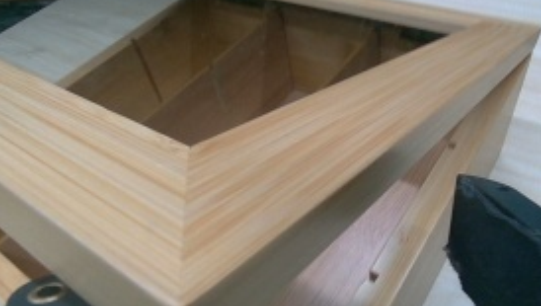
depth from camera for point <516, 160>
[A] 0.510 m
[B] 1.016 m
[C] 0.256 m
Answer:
C
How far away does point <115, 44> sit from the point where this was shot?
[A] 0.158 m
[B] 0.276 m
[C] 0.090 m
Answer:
B
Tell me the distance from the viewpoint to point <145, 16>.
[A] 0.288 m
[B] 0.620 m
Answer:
A
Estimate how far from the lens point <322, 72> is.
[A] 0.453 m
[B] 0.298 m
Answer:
B
